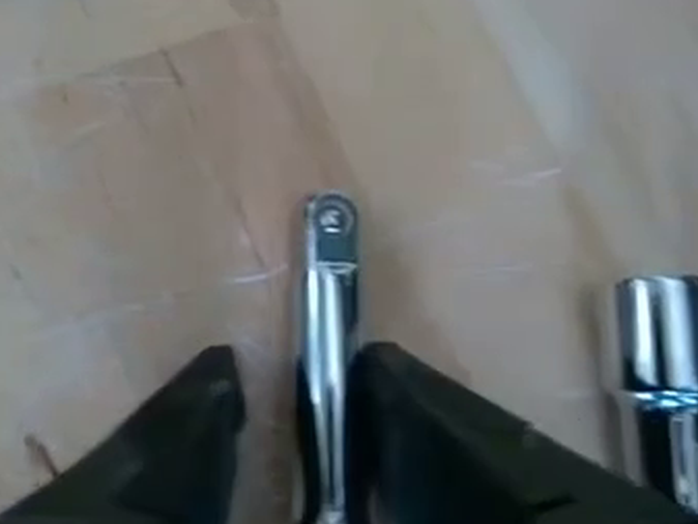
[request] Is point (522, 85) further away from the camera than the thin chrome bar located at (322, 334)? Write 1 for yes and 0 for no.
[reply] 1
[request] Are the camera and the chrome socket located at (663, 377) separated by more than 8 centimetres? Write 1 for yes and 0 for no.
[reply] 1
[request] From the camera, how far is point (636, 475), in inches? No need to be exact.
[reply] Estimated at 4 inches.
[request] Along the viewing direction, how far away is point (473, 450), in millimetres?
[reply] 72 millimetres from the camera.
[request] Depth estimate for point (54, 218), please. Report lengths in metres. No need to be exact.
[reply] Maybe 0.10 metres.
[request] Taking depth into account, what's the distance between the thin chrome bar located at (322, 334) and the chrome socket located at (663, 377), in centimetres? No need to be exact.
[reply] ~5 centimetres
